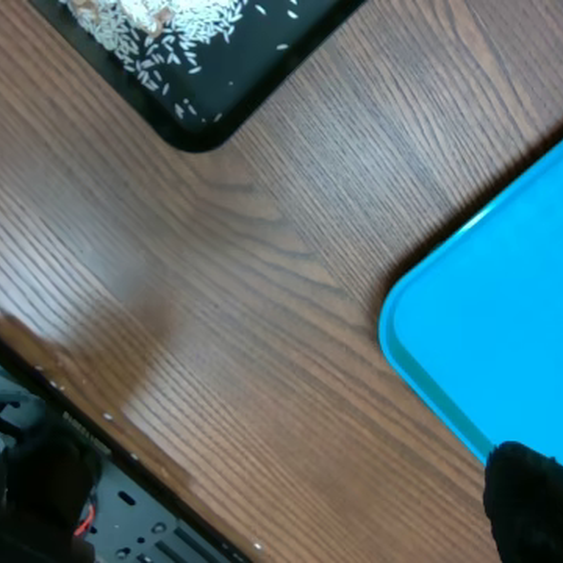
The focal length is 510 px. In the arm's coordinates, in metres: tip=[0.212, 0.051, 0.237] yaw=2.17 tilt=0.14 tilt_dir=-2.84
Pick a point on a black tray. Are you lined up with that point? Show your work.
Black tray: at (243, 64)
Going straight down, the gripper lands at: (231, 214)
Error right in the image ≈ 0.007 m
Error up in the image ≈ 0.090 m
Image right, in the arm's axes = (cos(yaw), sin(yaw)) = (cos(2.17), sin(2.17)) = (-0.564, 0.826)
Image up, in the arm's axes = (-sin(yaw), cos(yaw)) = (-0.826, -0.564)
Move = error right × image right + error up × image up = 0.007 × (-0.564, 0.826) + 0.090 × (-0.826, -0.564) = (-0.078, -0.045) m
Goal = tip + move = (0.212, 0.051) + (-0.078, -0.045) = (0.134, 0.006) m
Length of the move = √((-0.078)² + (-0.045)²) = 0.090 m
Lined up (within 0.02 m)? 0.090 ≥ 0.02, so no
